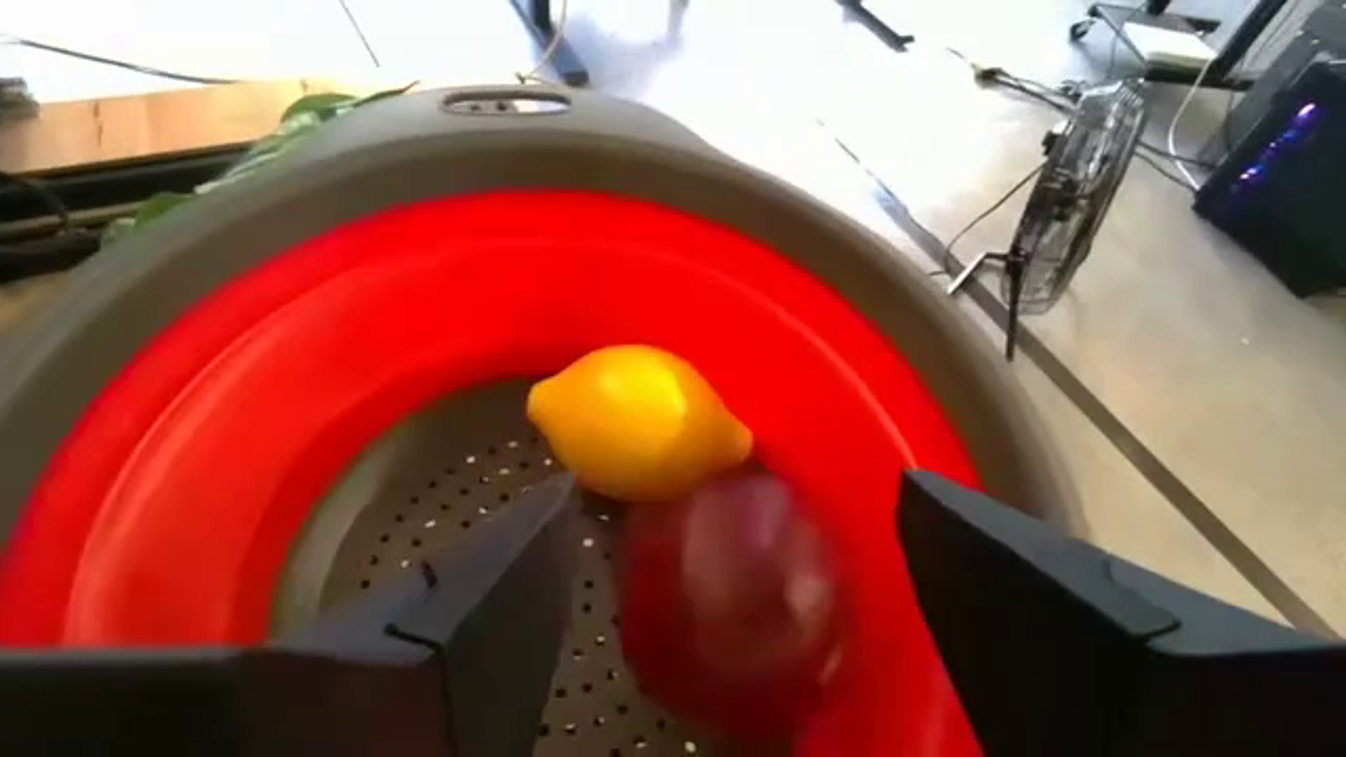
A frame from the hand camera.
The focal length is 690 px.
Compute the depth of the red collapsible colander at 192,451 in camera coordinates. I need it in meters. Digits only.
0.142

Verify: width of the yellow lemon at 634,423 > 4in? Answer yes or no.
No.

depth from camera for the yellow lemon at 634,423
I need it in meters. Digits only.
0.174

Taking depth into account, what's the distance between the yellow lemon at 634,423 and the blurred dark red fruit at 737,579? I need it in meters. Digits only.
0.046

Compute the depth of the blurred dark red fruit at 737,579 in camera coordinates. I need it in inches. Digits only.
6.4

